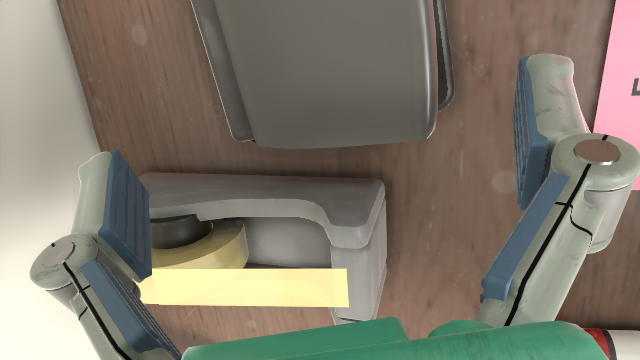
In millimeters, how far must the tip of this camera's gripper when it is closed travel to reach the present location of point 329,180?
72

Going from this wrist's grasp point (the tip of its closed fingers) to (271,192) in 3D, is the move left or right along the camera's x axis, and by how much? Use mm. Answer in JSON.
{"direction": "left", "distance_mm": 21}

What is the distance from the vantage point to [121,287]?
0.08 metres

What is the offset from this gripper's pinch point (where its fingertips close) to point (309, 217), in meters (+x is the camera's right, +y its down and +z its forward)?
(-0.003, 0.033, 0.052)

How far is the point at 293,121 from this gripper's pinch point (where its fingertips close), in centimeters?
1.3

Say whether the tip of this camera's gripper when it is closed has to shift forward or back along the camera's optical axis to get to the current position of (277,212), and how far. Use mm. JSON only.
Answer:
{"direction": "forward", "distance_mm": 57}

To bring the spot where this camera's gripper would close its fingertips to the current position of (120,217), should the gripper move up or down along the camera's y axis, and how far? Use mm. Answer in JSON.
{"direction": "down", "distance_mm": 26}

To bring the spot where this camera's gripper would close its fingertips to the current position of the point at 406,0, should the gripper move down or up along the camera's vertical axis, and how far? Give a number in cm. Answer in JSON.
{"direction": "up", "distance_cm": 3.1}

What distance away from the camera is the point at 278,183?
7.78 inches

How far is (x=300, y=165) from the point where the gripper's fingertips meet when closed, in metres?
0.08

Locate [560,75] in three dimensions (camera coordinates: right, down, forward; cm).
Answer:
(6.3, -2.7, 9.9)

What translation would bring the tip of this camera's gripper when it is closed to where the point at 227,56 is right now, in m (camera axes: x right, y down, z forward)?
(-0.036, -0.035, 0.030)

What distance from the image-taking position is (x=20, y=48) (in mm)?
199

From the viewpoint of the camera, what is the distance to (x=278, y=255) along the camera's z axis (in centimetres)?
20.6

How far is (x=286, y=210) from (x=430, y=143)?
0.250 ft

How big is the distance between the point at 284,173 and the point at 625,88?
15.7 centimetres

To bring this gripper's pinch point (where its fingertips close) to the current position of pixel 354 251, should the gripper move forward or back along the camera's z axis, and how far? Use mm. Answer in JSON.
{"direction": "forward", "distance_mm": 26}

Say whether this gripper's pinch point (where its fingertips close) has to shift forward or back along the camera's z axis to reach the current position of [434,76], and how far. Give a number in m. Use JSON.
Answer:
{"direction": "back", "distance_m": 0.020}

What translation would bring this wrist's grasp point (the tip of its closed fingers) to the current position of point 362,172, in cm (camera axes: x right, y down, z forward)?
(2.5, 1.1, 7.2)

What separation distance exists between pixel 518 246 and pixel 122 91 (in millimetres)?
227
